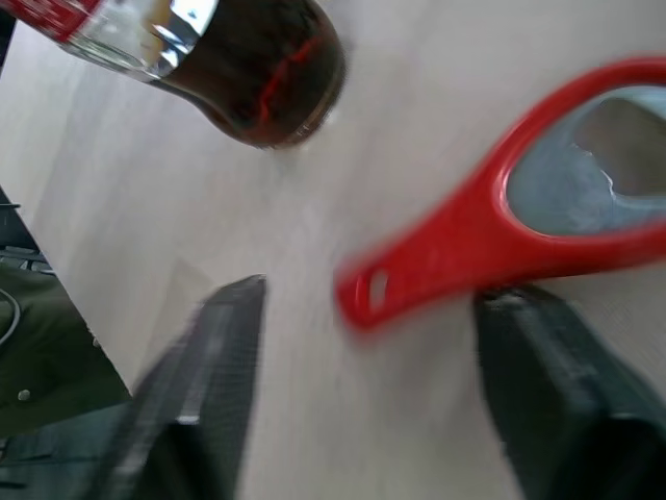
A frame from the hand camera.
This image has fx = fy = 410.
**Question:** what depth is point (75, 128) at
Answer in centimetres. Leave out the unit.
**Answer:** 28.9

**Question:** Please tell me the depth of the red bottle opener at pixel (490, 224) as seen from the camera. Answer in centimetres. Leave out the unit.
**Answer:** 8.8

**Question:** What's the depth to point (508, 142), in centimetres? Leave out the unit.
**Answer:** 9.5

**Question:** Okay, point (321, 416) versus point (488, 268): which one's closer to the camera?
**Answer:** point (488, 268)

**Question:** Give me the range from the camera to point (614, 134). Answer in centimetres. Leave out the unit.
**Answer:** 8.3

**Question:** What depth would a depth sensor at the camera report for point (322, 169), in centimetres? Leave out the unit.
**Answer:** 14.2

